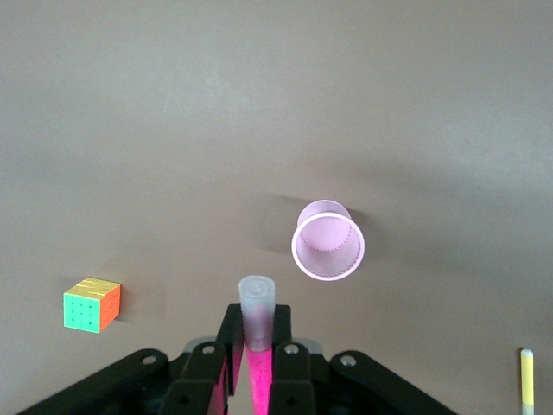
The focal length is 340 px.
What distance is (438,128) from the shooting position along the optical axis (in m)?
0.464

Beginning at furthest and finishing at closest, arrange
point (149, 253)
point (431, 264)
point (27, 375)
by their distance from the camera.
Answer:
point (27, 375) → point (149, 253) → point (431, 264)

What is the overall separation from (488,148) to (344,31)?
256 mm

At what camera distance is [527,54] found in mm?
433

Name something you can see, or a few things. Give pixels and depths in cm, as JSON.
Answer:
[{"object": "pink cup", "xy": [328, 240], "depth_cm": 51.1}, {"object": "colour cube", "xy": [91, 305], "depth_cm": 51.0}, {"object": "marker", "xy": [257, 311], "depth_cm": 15.4}]

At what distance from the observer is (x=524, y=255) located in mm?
494

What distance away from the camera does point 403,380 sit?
101 mm

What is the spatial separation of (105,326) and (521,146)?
67.9cm

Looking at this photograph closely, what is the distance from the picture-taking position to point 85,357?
23.85 inches

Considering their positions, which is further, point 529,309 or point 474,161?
point 529,309

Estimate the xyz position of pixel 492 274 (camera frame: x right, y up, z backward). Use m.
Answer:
(0.326, -0.096, -0.505)

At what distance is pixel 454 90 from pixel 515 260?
0.268 metres

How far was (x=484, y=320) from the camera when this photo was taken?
523 mm

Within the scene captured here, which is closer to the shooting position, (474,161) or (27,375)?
(474,161)

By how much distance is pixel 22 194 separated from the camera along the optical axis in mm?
542

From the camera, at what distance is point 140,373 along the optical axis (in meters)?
0.102

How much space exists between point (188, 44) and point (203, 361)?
0.468 m

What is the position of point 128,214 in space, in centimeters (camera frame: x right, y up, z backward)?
(-24.1, -0.6, -53.4)
